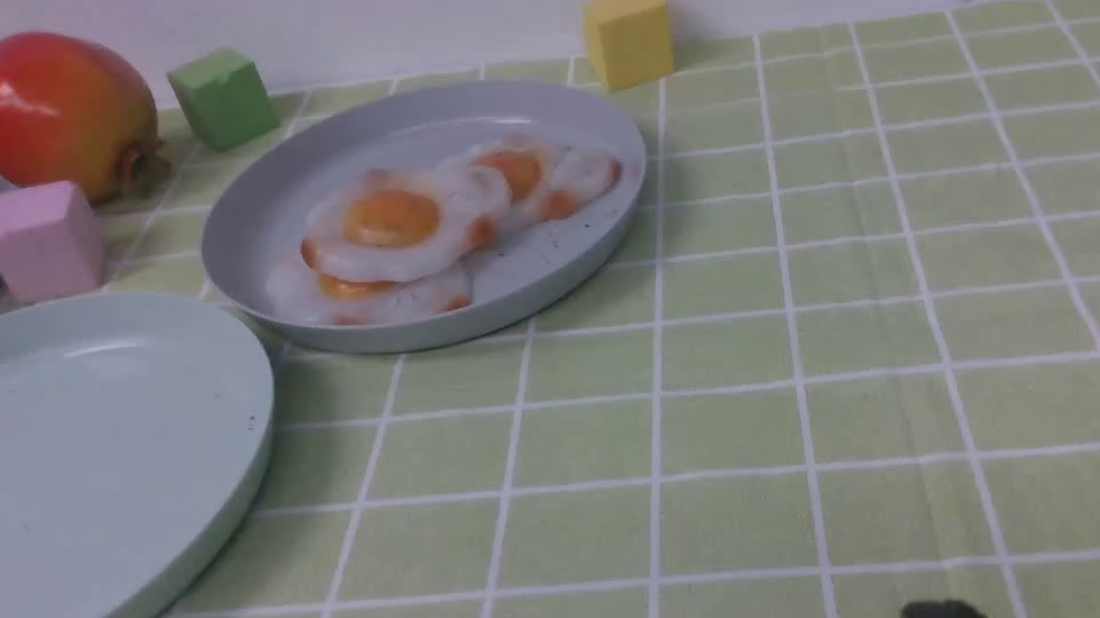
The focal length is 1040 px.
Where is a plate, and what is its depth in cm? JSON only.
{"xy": [408, 131], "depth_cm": 50.1}
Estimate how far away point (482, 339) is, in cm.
38.7
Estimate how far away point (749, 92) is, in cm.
49.3
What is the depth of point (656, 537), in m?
0.307
